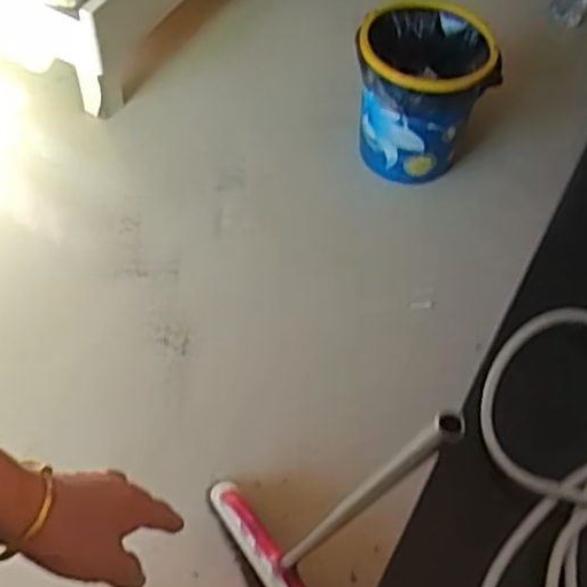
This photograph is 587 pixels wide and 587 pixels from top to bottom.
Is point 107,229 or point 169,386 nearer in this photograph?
point 169,386

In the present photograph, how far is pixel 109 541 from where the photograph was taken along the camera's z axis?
45.3cm

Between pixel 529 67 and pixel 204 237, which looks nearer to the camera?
pixel 204 237

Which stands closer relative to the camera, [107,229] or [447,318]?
[447,318]

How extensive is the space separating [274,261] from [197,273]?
5.81 inches

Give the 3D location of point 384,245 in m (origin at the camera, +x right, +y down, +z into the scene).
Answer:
(0.182, -0.094, 1.573)

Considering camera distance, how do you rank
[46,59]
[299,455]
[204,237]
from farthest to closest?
1. [46,59]
2. [204,237]
3. [299,455]

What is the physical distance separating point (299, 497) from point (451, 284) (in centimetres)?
51.5

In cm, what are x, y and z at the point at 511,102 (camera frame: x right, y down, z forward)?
(48.6, -42.3, 176.5)

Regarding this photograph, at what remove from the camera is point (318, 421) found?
1406 millimetres

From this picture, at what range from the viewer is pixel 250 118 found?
69.03 inches

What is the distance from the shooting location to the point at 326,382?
144.0 centimetres

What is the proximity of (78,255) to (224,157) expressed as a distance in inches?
14.70

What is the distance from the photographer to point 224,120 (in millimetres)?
1762

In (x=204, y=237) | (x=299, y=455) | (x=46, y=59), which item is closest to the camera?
(x=299, y=455)

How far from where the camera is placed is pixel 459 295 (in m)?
1.481

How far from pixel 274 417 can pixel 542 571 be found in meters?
0.957

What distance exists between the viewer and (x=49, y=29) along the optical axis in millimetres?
1607

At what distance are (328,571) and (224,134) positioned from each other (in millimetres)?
1066

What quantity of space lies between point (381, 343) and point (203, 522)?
0.473m

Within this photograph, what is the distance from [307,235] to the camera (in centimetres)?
156.9

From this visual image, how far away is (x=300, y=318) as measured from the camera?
147.3cm

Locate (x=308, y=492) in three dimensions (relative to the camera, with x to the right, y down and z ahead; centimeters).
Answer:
(2.4, 31.4, 123.1)
